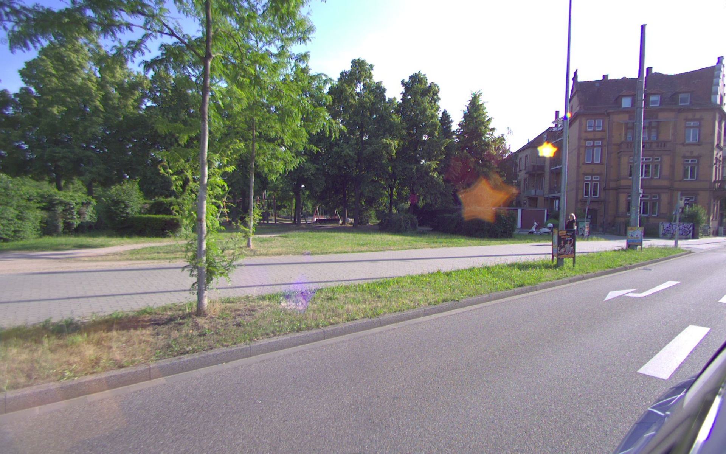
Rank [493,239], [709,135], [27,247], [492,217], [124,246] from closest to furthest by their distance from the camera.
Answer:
[27,247], [124,246], [493,239], [492,217], [709,135]

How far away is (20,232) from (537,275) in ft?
55.8

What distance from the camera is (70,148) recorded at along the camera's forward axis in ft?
81.3

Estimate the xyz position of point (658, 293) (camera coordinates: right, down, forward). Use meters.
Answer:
(6.60, 1.51, 8.26)

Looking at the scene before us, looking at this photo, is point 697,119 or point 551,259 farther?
point 697,119

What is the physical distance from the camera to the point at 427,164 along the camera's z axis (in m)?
27.9

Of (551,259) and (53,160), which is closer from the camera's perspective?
(551,259)

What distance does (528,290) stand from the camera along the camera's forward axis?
27.4ft

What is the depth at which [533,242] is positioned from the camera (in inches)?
803

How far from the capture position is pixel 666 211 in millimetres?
37642

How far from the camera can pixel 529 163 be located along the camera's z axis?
61893 mm

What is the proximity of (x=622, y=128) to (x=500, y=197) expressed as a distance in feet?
67.8

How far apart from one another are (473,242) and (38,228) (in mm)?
18676

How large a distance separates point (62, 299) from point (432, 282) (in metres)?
6.50

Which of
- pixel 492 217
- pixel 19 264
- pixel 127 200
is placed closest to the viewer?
pixel 19 264

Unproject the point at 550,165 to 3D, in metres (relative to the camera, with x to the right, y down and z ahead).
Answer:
(29.35, -8.34, 57.19)

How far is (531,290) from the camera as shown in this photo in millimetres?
8388

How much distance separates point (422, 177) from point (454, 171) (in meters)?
3.46

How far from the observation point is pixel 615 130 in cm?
3999

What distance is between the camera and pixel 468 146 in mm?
34443

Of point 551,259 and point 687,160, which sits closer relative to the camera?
point 551,259

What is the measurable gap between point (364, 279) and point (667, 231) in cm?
3766

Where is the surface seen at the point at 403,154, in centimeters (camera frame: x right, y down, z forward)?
(373, -537, 3094)
